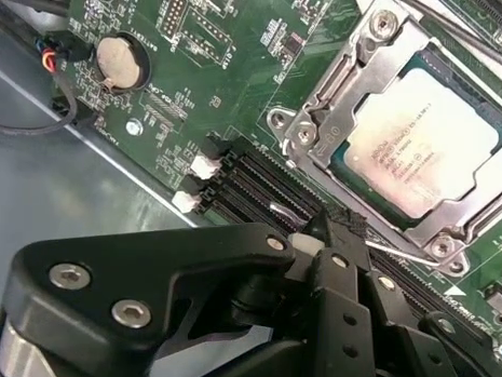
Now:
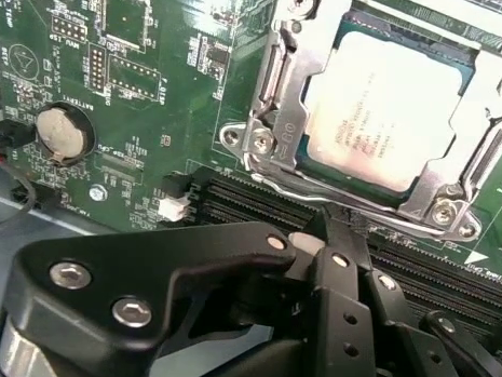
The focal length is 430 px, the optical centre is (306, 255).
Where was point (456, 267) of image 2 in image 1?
[435, 294]
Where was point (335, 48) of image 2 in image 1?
[399, 76]
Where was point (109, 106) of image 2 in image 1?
[173, 53]
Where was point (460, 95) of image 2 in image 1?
[491, 153]
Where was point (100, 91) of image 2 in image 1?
[169, 36]
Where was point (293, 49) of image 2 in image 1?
[362, 64]
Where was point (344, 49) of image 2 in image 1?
[407, 80]
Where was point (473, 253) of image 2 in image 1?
[454, 287]
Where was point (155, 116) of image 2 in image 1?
[214, 77]
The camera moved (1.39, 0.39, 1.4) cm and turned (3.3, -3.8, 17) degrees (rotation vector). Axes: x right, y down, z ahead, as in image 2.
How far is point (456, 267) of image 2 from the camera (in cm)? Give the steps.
Same point in image 1: (435, 294)
Lens distortion: small
With the camera's turn undone = (435, 294) rotated by (-3.3, 3.8, -17) degrees = (477, 275)
Parallax in x = 477 − 456 = 21 px
Pixels from centre = 477 − 306 = 171 px
Depth = (focal length × move right − pixels from centre × move ahead) / parallax = (430 × 1.39 − 171 × 1.4) / 21 = (597.7 − 239.4) / 21 = 358.3 / 21 = 17.1 cm
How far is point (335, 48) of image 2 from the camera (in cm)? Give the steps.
Same point in image 1: (399, 76)
Lens distortion: small
With the camera's turn undone = (399, 76) rotated by (-3.3, 3.8, -17) degrees = (374, 79)
Parallax in x = 374 − 335 = 39 px
Pixels from centre = 374 − 306 = 68 px
Depth = (focal length × move right − pixels from centre × move ahead) / parallax = (430 × 1.39 − 68 × 1.4) / 39 = (597.7 − 95.2) / 39 = 502.5 / 39 = 12.9 cm
